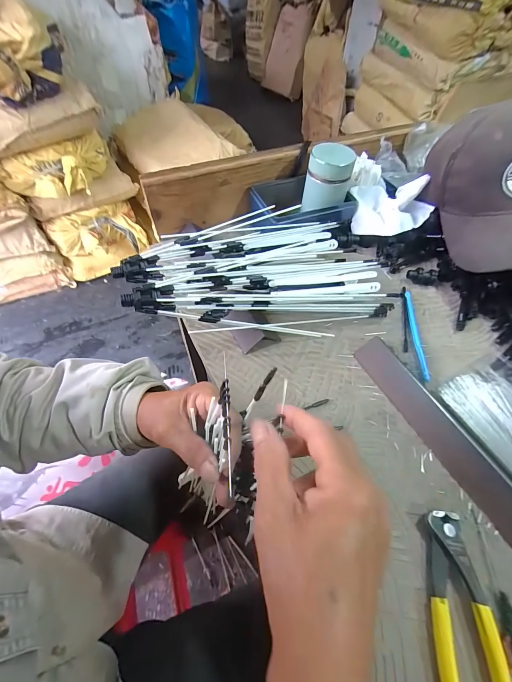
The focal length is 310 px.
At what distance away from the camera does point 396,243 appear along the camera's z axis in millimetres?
486

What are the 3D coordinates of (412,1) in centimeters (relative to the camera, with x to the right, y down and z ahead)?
(85.4, -185.1, 168.1)

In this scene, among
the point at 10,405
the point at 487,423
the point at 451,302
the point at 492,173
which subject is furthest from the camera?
the point at 451,302

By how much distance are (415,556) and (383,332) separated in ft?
0.793

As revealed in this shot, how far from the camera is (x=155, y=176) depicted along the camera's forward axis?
41.9 cm

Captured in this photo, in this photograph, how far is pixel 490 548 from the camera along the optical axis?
0.269 m

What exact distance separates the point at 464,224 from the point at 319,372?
301mm

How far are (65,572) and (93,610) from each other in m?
0.056

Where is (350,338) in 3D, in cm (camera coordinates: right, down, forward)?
(12.2, -0.3, 39.7)

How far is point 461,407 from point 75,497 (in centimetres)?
55.6

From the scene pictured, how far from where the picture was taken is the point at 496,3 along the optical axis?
1346 mm

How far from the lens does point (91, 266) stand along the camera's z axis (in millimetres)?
1539

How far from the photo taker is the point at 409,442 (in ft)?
1.046

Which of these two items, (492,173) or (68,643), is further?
(492,173)

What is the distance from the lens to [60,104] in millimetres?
1173

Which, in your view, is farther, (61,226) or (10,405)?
(61,226)

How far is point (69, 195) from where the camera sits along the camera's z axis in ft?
4.270

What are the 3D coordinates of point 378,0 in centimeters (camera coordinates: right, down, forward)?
(73.0, -202.4, 183.0)

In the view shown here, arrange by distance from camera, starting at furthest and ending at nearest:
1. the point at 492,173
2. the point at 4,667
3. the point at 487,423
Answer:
the point at 492,173 > the point at 487,423 > the point at 4,667

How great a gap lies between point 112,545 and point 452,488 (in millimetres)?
446

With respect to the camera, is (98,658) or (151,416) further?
(98,658)

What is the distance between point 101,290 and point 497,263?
5.400 feet

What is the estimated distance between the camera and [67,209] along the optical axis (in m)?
1.379
